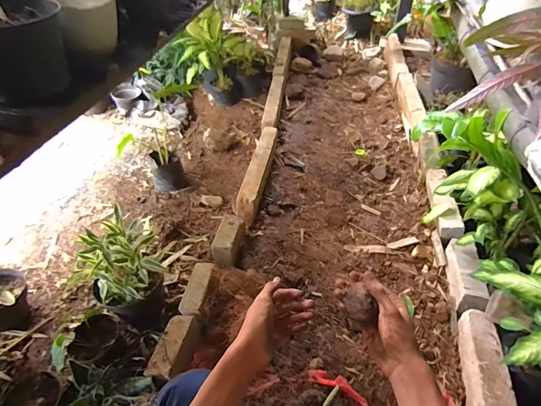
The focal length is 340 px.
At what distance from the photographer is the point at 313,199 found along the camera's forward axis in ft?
5.050

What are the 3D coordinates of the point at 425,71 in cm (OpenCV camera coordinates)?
(108.7, -92.2, 237.4)

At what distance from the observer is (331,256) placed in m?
1.329

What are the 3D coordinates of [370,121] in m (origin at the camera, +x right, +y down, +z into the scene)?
(0.576, -0.471, 1.957)

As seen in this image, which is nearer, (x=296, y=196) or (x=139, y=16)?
(x=139, y=16)

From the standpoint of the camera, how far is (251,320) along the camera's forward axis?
1.561 feet

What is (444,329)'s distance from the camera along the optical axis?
1.037 metres

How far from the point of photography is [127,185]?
1620 mm

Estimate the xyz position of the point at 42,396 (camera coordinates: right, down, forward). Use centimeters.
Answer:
(-59.2, 50.4, 89.4)

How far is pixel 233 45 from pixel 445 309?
177.3 cm

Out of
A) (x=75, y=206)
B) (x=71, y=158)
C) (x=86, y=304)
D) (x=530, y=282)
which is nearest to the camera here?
(x=530, y=282)

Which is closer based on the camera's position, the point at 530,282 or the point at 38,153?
the point at 530,282

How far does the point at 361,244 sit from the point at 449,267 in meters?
0.322

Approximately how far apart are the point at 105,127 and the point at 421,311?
187.1cm

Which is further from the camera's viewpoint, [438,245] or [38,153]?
[38,153]

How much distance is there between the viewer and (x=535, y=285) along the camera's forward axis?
0.737 metres

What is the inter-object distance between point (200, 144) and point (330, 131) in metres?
0.733

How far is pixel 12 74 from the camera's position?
2.113 feet

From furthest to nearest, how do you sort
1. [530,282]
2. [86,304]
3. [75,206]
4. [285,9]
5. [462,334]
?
[285,9] → [75,206] → [86,304] → [462,334] → [530,282]

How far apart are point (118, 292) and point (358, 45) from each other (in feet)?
7.849

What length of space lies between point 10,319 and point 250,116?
5.008ft

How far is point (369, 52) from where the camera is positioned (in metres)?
2.464

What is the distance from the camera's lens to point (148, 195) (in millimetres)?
1585
